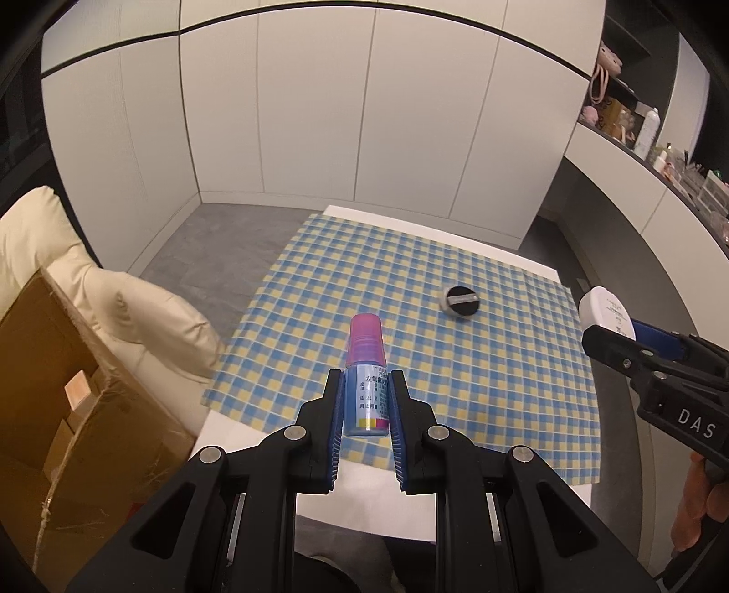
The real-world width of the small black round compact at (459, 302) is close to 6.0 cm.
Along the camera's viewing axis, the white table at (229, 435) is 27.2 cm out.
The white table at (229, 435) and the small black round compact at (459, 302) sit about 35.5 cm from each other.
